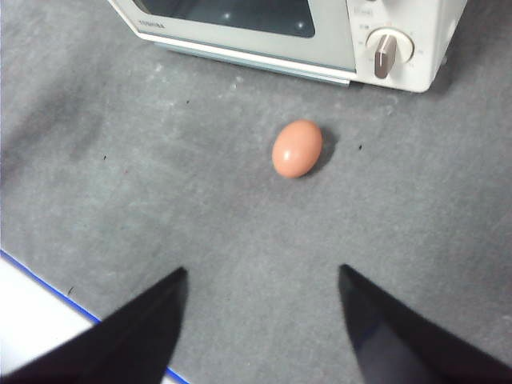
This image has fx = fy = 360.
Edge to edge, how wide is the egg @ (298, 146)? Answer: around 4.2 cm
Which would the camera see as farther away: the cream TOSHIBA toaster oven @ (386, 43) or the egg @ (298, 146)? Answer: the egg
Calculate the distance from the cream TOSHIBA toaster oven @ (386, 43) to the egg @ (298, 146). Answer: around 10.7 cm
